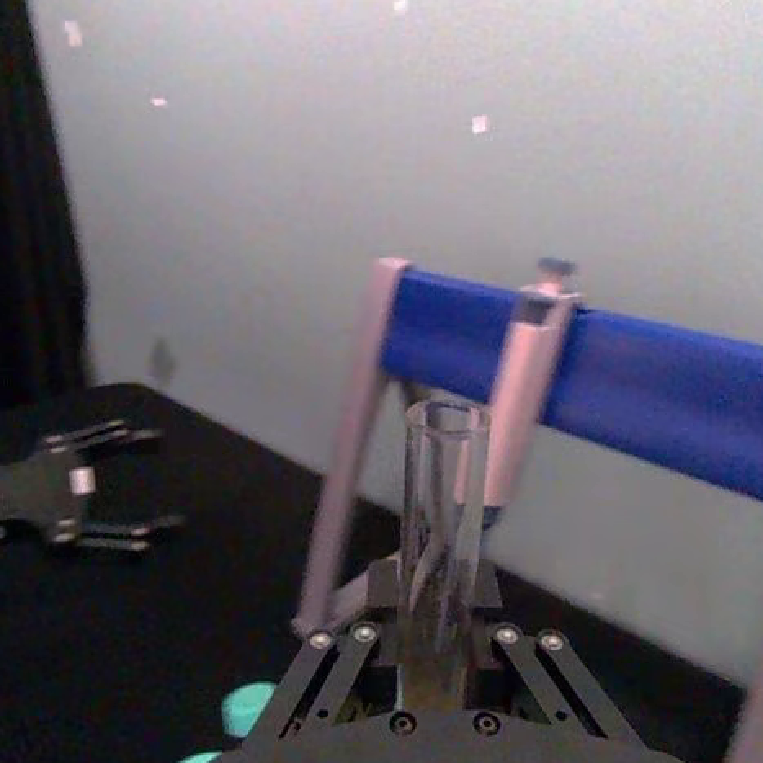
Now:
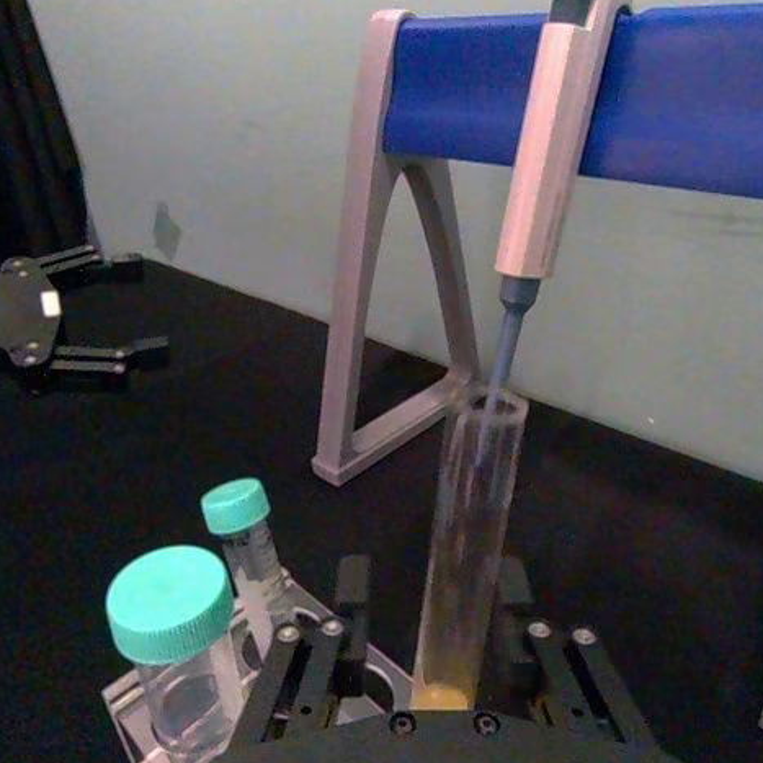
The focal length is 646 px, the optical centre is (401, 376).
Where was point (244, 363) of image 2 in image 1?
[232, 509]
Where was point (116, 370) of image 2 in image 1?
[136, 547]
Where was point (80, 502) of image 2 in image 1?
[79, 652]
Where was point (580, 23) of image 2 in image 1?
[544, 323]
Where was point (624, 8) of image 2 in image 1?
[579, 309]
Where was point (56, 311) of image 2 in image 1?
[86, 488]
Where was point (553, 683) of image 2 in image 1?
on the gripper
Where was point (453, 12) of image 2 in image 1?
[442, 241]
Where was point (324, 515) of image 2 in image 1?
hidden
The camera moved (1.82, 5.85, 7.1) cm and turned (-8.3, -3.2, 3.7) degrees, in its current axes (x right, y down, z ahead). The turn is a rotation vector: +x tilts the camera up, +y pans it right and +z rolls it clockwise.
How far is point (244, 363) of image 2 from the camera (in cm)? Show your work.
Same point in image 1: (232, 509)
Lens distortion: small
Without the rotation = (232, 509) rotated by (8.3, 3.2, -3.7) degrees = (279, 422)
Disparity in y = 422 − 363 = 59 px
Pixels from centre = 422 − 376 = 46 px
Depth = (focal length × move down − pixels from centre × move ahead) / disparity = (646 × 5.85 − 46 × 7.1) / 59 = (3779.1 − 326.6) / 59 = 3452.5 / 59 = 58.5 cm
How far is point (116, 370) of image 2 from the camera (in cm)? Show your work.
Same point in image 1: (136, 547)
Lens distortion: small
Without the rotation = (136, 547) rotated by (8.3, 3.2, -3.7) degrees = (192, 462)
Disparity in y = 462 − 370 = 92 px
Pixels from centre = 462 − 376 = 86 px
Depth = (focal length × move down − pixels from centre × move ahead) / disparity = (646 × 5.85 − 86 × 7.1) / 92 = (3779.1 − 610.6) / 92 = 3168.5 / 92 = 34.4 cm
